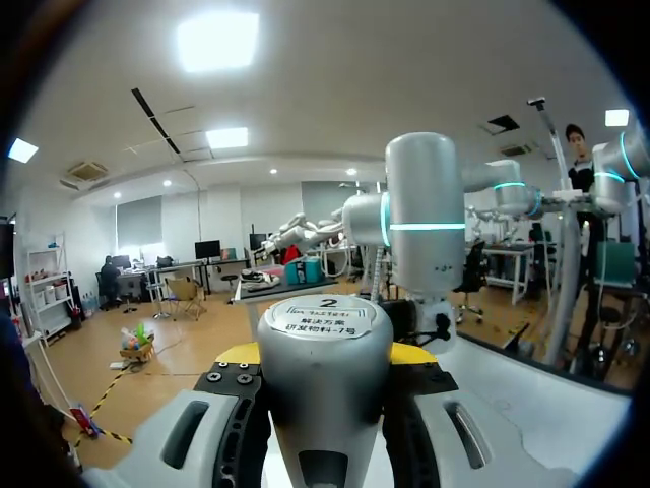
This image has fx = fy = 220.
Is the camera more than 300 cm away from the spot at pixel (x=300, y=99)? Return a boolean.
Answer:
False
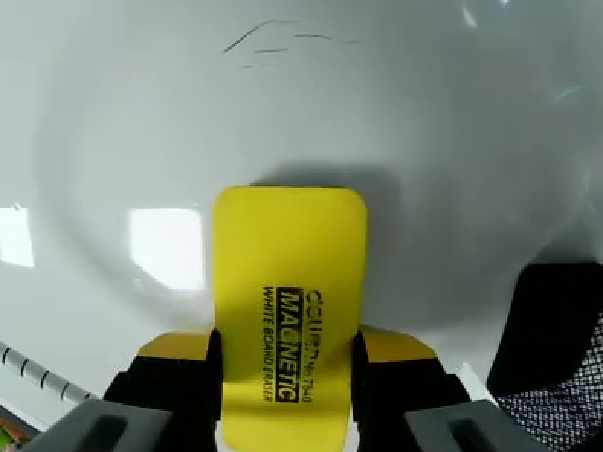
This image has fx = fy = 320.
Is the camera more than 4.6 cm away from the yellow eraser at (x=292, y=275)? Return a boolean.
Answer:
True
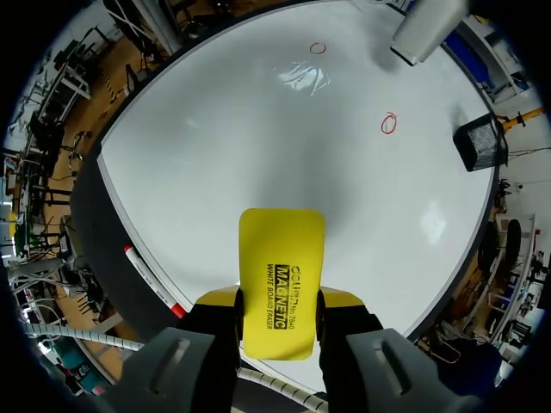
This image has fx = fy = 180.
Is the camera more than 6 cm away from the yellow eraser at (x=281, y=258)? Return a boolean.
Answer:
True
